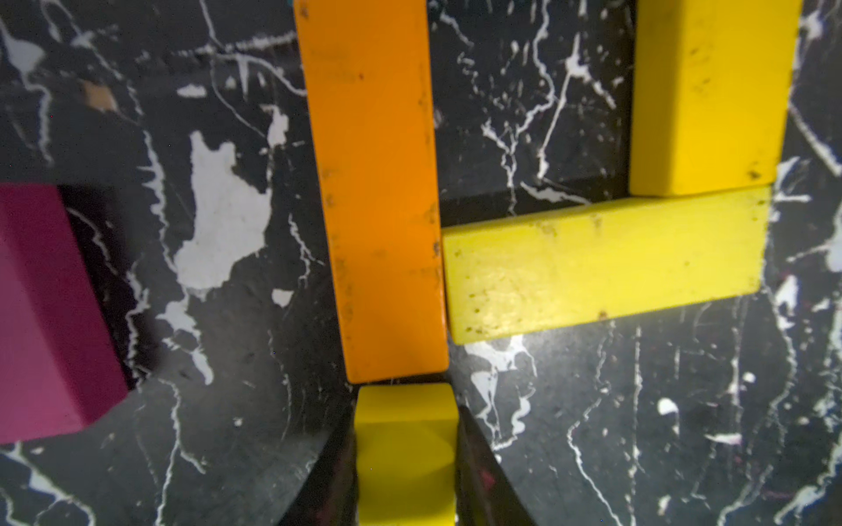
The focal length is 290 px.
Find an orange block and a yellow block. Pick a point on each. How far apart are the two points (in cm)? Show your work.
Orange block: at (364, 46), depth ~ 6.4 cm
Yellow block: at (715, 50), depth ~ 6.7 cm
Difference in the image plane ~ 8.0 cm
Depth difference = 6.7 - 6.4 = 0.3 cm
Straight-line distance = sqrt(difference in the image plane**2 + depth difference**2) = sqrt(8.0**2 + 0.3**2) = 8.0 cm
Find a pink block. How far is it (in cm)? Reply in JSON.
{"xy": [62, 382], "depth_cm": 7.4}
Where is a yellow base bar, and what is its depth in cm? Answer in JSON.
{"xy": [408, 417], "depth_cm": 8.0}
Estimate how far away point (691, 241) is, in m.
0.078
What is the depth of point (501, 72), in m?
0.079
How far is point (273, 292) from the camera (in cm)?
8.8
